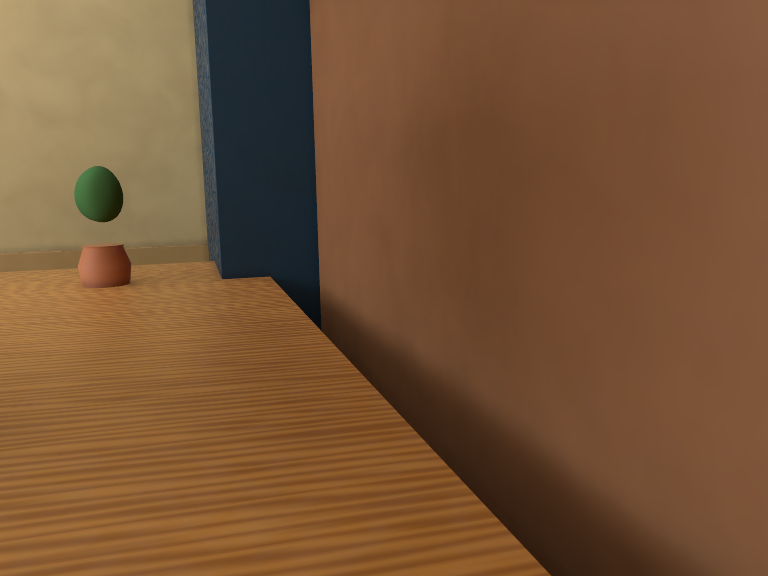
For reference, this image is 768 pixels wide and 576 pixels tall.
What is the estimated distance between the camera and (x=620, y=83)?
0.82m

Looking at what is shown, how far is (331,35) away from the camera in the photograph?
2.32 metres

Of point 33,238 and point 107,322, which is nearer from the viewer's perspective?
point 107,322

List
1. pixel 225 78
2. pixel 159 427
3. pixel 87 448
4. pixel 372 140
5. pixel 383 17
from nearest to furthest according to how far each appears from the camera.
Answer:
1. pixel 87 448
2. pixel 159 427
3. pixel 383 17
4. pixel 372 140
5. pixel 225 78

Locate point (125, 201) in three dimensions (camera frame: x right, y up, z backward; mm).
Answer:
(-1644, 550, -4235)

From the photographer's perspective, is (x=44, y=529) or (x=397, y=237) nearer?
(x=44, y=529)

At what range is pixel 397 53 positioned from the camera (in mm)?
1641

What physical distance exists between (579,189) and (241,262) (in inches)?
80.35

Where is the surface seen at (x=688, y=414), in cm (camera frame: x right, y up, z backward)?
(34.1, -14.2, -74.6)

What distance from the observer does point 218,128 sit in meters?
2.67

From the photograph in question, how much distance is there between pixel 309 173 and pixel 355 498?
6.965ft

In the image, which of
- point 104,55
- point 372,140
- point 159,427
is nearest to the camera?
point 159,427

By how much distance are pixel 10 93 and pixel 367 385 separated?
3716 millimetres

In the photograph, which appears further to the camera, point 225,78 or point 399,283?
point 225,78

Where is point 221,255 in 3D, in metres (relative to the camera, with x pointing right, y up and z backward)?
(-0.670, 0.134, -2.744)

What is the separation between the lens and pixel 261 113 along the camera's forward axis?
270.7 centimetres

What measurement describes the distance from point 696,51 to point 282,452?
2.416 ft

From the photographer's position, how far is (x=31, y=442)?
3.388 feet

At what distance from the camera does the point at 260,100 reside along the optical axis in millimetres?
2698

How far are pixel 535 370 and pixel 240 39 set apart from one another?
6.859 feet

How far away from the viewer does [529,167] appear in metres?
1.05

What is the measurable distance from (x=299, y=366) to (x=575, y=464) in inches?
25.66

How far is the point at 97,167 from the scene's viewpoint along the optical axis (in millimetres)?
2575
